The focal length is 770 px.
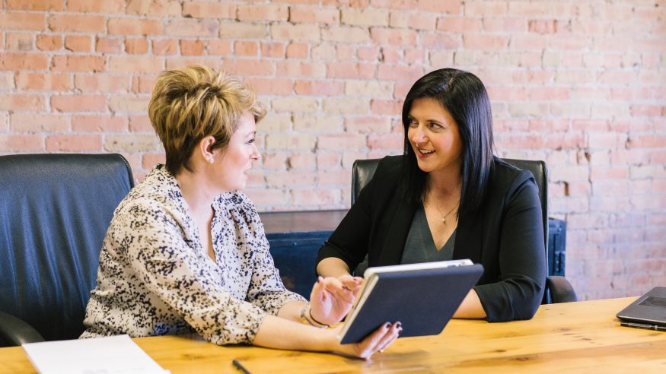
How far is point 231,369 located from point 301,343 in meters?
0.16

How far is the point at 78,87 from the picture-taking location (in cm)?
284

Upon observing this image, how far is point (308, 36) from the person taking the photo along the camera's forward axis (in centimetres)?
310

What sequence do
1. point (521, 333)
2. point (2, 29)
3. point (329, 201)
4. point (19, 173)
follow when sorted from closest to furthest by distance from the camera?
point (521, 333) < point (19, 173) < point (2, 29) < point (329, 201)

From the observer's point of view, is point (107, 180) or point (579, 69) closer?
point (107, 180)

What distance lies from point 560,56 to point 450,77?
5.54ft

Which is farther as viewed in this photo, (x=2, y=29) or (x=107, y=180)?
(x=2, y=29)

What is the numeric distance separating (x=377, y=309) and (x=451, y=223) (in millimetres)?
809

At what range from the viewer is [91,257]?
2021 millimetres

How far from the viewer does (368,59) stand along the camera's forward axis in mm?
3195

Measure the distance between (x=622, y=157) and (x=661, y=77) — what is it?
44cm

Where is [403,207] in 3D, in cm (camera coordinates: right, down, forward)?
(19, 6, 213)

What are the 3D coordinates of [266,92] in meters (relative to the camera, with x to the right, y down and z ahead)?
(-0.27, -0.38, 3.07)

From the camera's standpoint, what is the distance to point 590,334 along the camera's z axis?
1624 mm

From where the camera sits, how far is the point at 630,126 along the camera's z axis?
364 cm

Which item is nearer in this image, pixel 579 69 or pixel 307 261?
pixel 307 261

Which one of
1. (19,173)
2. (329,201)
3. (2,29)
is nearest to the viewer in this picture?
(19,173)

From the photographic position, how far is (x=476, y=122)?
2004 mm

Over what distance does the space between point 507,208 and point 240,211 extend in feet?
2.21

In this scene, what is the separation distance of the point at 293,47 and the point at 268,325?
181 centimetres

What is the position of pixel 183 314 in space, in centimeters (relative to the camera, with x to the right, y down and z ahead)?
(-29, 25, 149)

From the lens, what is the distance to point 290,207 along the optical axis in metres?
3.17

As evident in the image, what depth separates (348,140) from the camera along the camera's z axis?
3.21 meters
